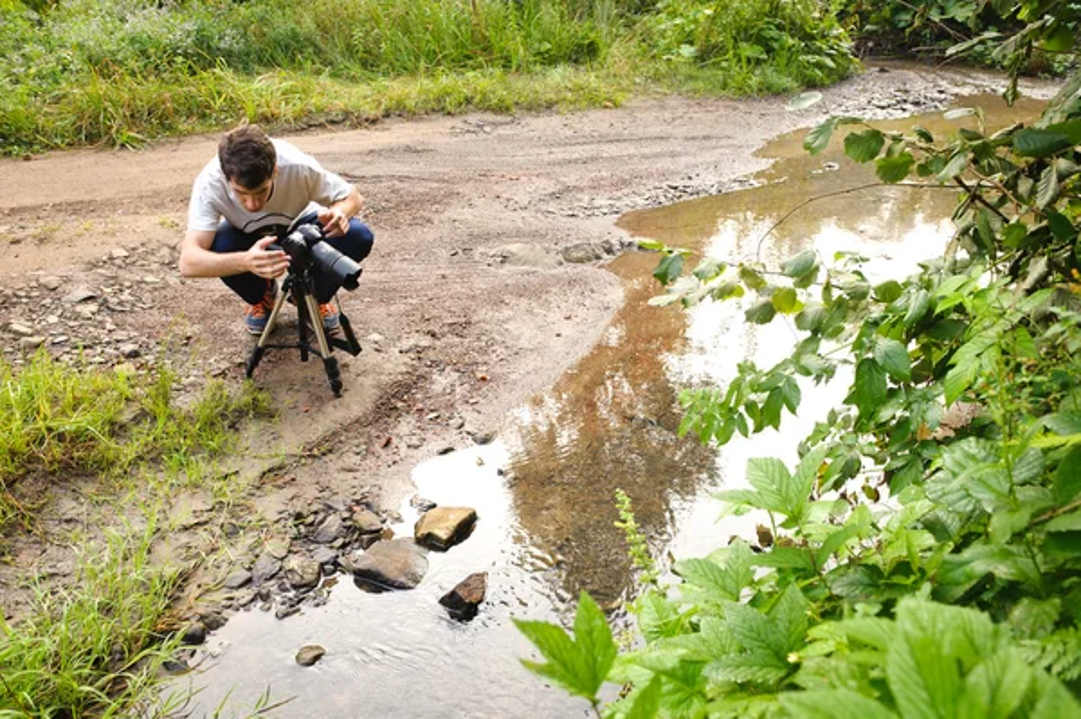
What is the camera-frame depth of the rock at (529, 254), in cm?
516.0
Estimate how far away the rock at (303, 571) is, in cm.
278.5
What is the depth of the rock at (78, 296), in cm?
428.5
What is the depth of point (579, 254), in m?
5.199
